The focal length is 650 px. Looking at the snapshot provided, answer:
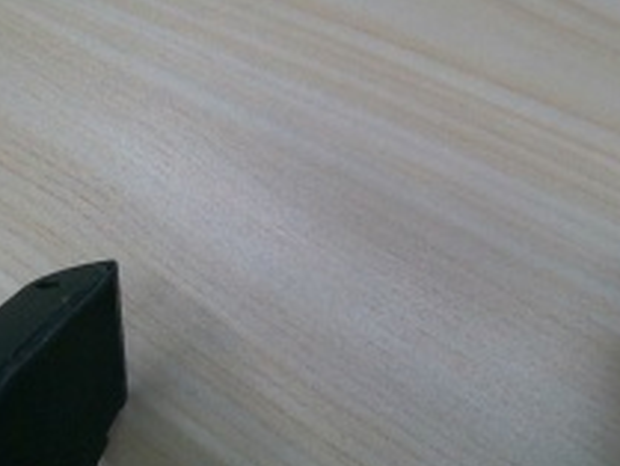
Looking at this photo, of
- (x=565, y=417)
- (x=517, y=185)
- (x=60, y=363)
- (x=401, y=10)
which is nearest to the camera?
(x=60, y=363)

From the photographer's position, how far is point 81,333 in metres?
0.07

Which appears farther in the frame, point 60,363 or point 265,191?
point 265,191

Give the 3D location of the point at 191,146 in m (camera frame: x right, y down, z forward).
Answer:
(-0.023, -0.017, 0.128)

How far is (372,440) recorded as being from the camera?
0.330ft

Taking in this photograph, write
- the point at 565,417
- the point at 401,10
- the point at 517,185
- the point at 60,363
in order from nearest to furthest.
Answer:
1. the point at 60,363
2. the point at 565,417
3. the point at 517,185
4. the point at 401,10

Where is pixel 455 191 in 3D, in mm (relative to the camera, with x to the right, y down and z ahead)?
(28, -8, 121)

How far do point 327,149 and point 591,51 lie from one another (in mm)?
62

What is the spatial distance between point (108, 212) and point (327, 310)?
45 millimetres

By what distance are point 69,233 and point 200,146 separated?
1.15 inches

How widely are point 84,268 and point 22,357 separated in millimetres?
21

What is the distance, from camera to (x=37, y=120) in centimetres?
13.2

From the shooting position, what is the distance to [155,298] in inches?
4.44

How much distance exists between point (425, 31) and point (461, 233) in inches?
1.97

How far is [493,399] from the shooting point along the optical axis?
103mm

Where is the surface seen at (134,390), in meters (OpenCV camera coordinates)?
(-0.028, 0.026, 0.105)

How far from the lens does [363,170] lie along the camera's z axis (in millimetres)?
124

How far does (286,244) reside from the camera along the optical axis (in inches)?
4.62

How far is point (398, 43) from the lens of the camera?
5.49 inches

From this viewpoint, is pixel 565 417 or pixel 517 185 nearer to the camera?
pixel 565 417

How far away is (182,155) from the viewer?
0.416 ft

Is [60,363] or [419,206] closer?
[60,363]
